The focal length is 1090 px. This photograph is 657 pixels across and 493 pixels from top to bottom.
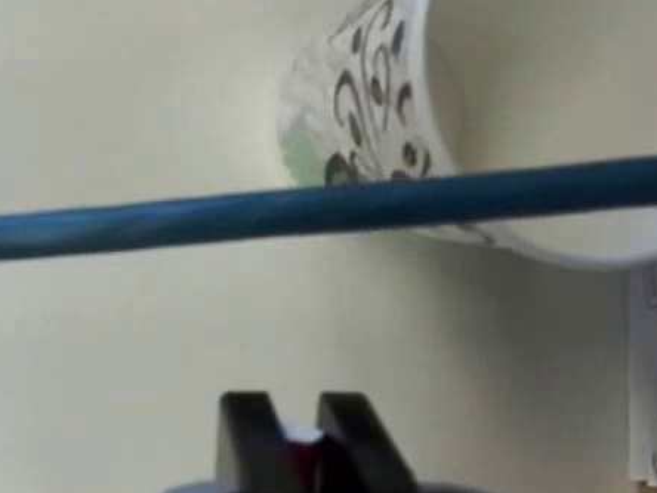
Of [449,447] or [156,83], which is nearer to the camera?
[156,83]

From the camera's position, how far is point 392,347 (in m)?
0.354

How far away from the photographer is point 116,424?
1.031 ft

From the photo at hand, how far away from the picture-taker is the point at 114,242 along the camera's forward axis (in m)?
0.196

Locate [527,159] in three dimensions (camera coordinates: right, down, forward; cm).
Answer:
(5.5, -2.4, 33.3)

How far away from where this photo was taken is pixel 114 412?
0.314 metres

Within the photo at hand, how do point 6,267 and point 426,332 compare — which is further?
point 426,332

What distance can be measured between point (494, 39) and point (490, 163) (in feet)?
0.117

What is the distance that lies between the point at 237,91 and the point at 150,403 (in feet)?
0.319

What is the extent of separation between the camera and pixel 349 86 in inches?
10.58

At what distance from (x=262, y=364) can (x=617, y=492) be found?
0.137 meters

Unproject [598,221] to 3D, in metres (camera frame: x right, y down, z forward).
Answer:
(0.056, -0.005, 0.251)

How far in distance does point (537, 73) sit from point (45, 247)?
7.04 inches

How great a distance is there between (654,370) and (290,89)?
16.2cm

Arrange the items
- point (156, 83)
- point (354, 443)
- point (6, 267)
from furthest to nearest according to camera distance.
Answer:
point (156, 83) → point (6, 267) → point (354, 443)

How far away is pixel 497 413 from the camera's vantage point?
370 mm

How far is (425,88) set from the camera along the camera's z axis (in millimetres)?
229

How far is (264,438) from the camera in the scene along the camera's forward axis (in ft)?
0.490

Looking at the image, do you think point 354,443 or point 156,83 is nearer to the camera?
point 354,443

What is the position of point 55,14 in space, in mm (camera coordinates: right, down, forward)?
(-78, -67, 309)

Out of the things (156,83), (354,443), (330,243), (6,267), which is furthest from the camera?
(330,243)

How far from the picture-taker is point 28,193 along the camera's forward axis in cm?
30.5

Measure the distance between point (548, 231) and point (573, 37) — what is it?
0.291ft
